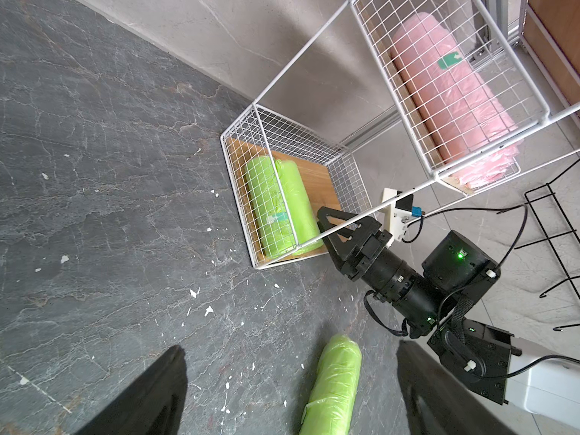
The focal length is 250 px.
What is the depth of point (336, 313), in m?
0.448
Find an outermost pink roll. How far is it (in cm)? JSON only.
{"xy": [464, 115], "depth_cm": 20.6}
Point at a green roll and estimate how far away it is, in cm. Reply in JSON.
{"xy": [328, 410], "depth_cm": 29.5}
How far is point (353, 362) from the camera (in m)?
0.350
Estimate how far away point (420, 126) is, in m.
0.225
